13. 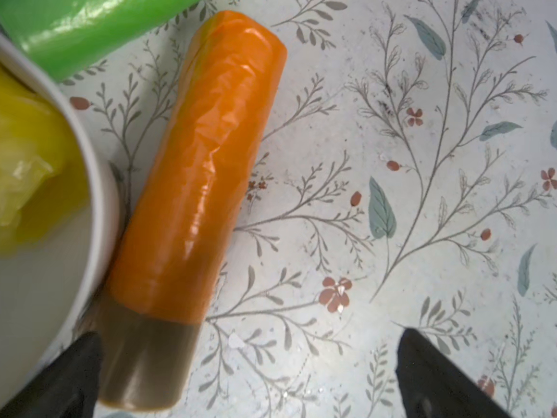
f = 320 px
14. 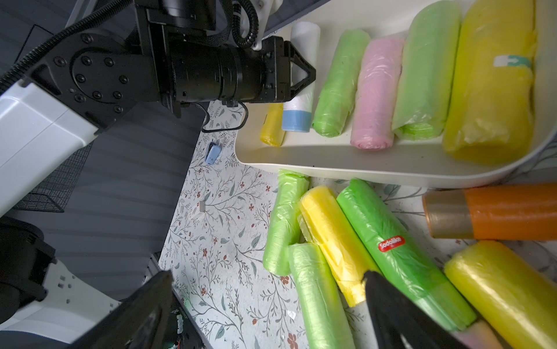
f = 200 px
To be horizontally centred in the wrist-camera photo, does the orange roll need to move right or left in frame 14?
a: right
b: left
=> b
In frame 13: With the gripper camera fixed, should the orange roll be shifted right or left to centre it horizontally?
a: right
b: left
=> a
